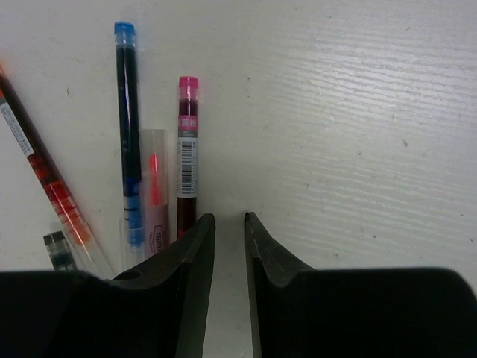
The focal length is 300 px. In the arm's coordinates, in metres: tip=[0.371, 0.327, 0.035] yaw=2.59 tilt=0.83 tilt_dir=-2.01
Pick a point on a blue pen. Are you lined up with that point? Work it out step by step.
Blue pen: at (127, 112)
Spot straight below the gripper: (230, 218)
Gap right in the picture ≈ -0.050 m
Gap up in the picture ≈ 0.055 m
Picture right, in the arm's axes = (cos(yaw), sin(yaw)) = (cos(2.59), sin(2.59)) = (-0.852, 0.524)
Picture up, in the arm's axes = (-sin(yaw), cos(yaw)) = (-0.524, -0.852)
Move = gap right * picture right + gap up * picture up = -0.050 * (-0.852, 0.524) + 0.055 * (-0.524, -0.852) = (0.014, -0.073) m
Target = tip + move = (0.371, 0.327) + (0.014, -0.073) = (0.385, 0.254) m
Length of the move = sqrt(0.014^2 + (-0.073)^2) = 0.074 m
Lined up (within 0.02 m)? 0.074 >= 0.02, so no
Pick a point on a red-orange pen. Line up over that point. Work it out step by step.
Red-orange pen: at (45, 171)
Spot straight below the gripper: (230, 218)
Gap right in the picture ≈ -0.098 m
Gap up in the picture ≈ 0.025 m
Picture right, in the arm's axes = (cos(yaw), sin(yaw)) = (cos(2.59), sin(2.59)) = (-0.852, 0.524)
Picture up, in the arm's axes = (-sin(yaw), cos(yaw)) = (-0.524, -0.852)
Move = gap right * picture right + gap up * picture up = -0.098 * (-0.852, 0.524) + 0.025 * (-0.524, -0.852) = (0.070, -0.073) m
Target = tip + move = (0.371, 0.327) + (0.070, -0.073) = (0.441, 0.254) m
Length of the move = sqrt(0.070^2 + (-0.073)^2) = 0.101 m
Lined up already (within 0.02 m)? 0.101 >= 0.02, so no
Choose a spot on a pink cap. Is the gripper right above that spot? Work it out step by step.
Pink cap: at (188, 88)
Spot straight below the gripper: (230, 218)
Gap right in the picture ≈ -0.018 m
Gap up in the picture ≈ 0.065 m
Picture right, in the arm's axes = (cos(yaw), sin(yaw)) = (cos(2.59), sin(2.59)) = (-0.852, 0.524)
Picture up, in the arm's axes = (-sin(yaw), cos(yaw)) = (-0.524, -0.852)
Move = gap right * picture right + gap up * picture up = -0.018 * (-0.852, 0.524) + 0.065 * (-0.524, -0.852) = (-0.019, -0.065) m
Target = tip + move = (0.371, 0.327) + (-0.019, -0.065) = (0.352, 0.262) m
Length of the move = sqrt((-0.019)^2 + (-0.065)^2) = 0.068 m
Lined up (within 0.02 m)? 0.068 >= 0.02, so no
